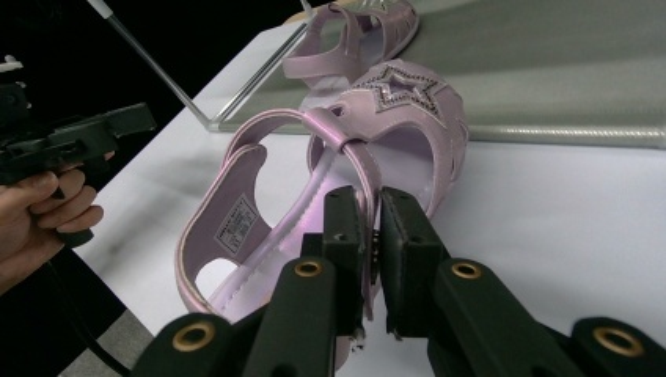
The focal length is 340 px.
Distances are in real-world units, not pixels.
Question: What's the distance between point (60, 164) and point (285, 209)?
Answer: 17.5 centimetres

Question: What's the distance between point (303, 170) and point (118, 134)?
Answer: 18.2 centimetres

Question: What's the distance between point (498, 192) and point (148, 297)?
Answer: 29.0 centimetres

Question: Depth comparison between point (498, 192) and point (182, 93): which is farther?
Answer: point (182, 93)

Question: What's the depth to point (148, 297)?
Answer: 29.6 centimetres

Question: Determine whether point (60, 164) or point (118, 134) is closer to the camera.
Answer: point (60, 164)

